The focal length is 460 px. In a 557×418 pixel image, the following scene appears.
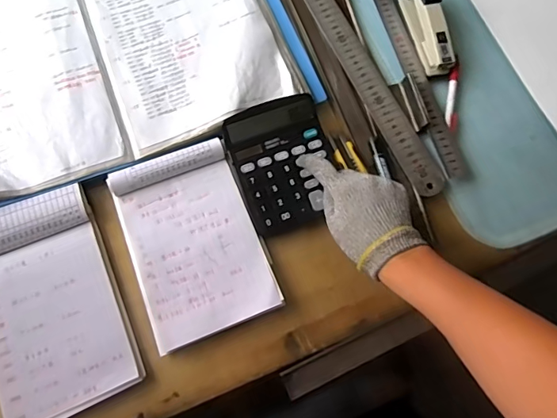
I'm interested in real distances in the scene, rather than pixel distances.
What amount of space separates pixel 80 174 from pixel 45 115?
0.088m

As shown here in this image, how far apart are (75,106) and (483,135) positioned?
20.11 inches

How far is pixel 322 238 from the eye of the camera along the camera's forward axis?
54.4 cm

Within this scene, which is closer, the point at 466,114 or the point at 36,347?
the point at 36,347

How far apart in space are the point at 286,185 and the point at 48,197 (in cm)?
26.9

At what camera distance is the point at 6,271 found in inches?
18.93

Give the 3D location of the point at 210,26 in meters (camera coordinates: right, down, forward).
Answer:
(-0.089, -0.238, 0.565)

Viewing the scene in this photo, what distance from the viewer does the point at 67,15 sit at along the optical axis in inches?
21.32

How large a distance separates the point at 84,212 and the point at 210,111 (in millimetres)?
185

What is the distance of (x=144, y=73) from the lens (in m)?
0.539

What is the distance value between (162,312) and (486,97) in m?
0.479

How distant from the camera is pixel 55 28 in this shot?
53.5 cm

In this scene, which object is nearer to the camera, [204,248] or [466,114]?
[204,248]

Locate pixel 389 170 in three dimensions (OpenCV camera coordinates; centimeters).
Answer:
(12.9, -4.7, 55.3)

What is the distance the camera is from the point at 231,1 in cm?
57.1

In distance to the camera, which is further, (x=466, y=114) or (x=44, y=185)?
(x=466, y=114)

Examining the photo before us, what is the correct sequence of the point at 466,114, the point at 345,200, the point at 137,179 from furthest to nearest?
the point at 466,114, the point at 137,179, the point at 345,200

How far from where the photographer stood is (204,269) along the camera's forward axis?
509 millimetres

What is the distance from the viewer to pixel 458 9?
2.089 feet

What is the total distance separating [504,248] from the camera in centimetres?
57.7

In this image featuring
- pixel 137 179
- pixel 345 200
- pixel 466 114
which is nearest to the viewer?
pixel 345 200

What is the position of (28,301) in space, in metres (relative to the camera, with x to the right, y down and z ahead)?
(-0.268, 0.097, 0.480)

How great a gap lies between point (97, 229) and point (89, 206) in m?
0.027
